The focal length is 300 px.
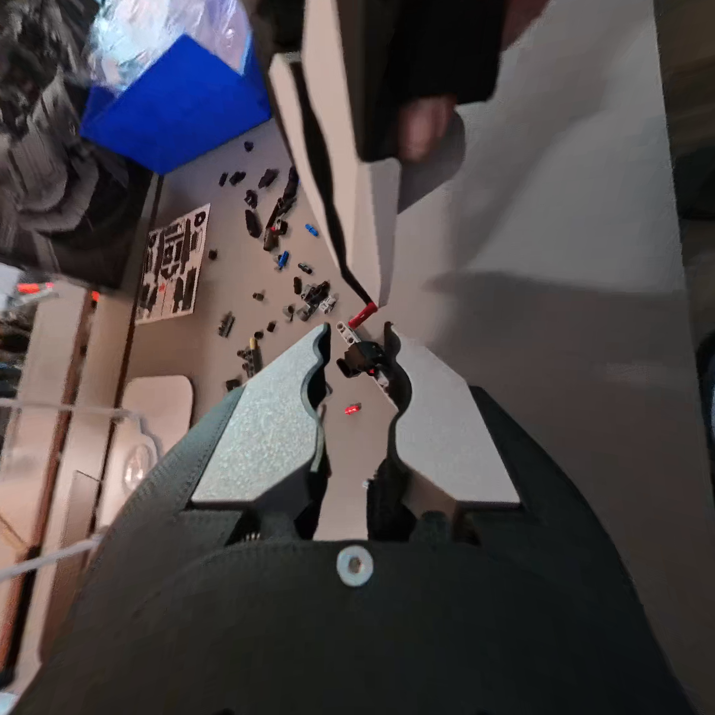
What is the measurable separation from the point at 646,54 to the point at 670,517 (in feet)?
0.793

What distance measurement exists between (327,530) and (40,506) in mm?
1704

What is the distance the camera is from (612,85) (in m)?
0.173

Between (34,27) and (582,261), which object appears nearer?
(582,261)

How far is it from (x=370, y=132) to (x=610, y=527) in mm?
192

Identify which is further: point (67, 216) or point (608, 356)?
point (67, 216)

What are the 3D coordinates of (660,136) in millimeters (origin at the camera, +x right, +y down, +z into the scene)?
(158, -116, 157)

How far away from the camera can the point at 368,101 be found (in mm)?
82

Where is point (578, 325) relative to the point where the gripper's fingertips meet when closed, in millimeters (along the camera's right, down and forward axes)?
(118, -2, 9)

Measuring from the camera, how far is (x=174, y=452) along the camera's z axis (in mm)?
73

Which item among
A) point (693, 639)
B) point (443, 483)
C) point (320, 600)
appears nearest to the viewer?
point (320, 600)

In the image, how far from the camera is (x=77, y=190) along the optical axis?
17.55 inches

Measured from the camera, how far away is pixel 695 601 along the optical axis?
0.403 feet

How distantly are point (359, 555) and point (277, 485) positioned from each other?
0.92 inches

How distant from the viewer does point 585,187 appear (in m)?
0.171

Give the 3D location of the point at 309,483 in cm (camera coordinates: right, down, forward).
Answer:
(-1.1, 3.0, 7.1)

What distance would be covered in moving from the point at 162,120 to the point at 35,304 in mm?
4244

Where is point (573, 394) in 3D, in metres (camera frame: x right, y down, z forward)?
(0.113, 0.019, 0.157)

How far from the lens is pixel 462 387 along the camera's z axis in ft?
0.307

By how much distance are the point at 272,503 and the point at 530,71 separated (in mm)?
292

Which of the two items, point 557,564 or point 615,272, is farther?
point 615,272

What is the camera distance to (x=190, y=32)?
296 millimetres

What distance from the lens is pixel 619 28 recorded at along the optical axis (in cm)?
17.6

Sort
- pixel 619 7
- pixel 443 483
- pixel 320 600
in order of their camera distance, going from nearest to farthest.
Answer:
pixel 320 600 < pixel 443 483 < pixel 619 7

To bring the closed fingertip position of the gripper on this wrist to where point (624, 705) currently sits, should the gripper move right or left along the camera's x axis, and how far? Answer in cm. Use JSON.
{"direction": "right", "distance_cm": 3.3}

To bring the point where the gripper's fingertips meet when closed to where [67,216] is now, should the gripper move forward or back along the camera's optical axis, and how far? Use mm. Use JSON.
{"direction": "forward", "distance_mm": 290}

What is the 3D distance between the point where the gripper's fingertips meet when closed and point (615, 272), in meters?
0.138
